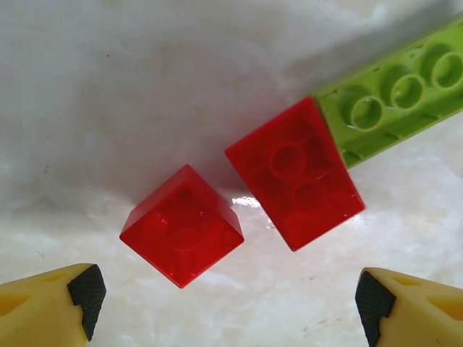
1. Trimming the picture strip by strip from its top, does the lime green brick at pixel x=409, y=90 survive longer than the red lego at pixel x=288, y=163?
no
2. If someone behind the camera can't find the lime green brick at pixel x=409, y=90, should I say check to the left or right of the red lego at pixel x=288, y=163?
right
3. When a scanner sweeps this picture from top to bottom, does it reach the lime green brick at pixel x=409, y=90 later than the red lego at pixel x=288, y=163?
no
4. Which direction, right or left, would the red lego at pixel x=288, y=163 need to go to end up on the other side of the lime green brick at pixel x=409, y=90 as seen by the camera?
right
